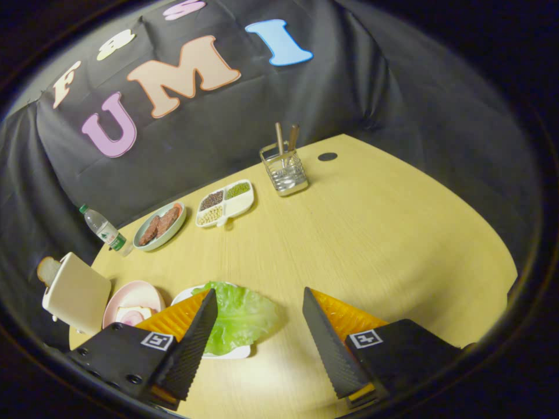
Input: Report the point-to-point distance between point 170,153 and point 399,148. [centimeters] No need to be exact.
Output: 94
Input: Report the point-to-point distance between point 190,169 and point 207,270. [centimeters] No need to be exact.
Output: 56
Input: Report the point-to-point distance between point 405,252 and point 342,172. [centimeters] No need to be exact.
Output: 28
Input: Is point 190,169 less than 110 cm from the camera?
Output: Yes
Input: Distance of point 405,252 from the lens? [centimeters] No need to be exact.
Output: 21
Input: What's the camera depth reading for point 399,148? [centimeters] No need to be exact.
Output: 65
